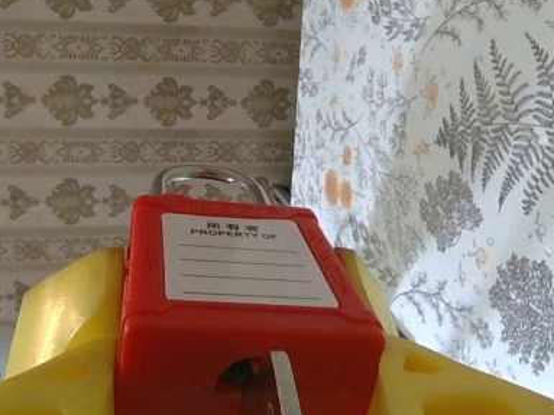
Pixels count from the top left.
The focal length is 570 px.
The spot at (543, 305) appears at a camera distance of 31.5 cm.
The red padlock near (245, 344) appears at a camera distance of 8.1 cm.
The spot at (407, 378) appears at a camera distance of 8.0 cm.
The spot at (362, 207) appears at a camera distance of 53.9 cm.
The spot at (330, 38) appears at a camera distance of 59.5 cm.
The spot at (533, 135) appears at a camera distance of 31.3 cm.
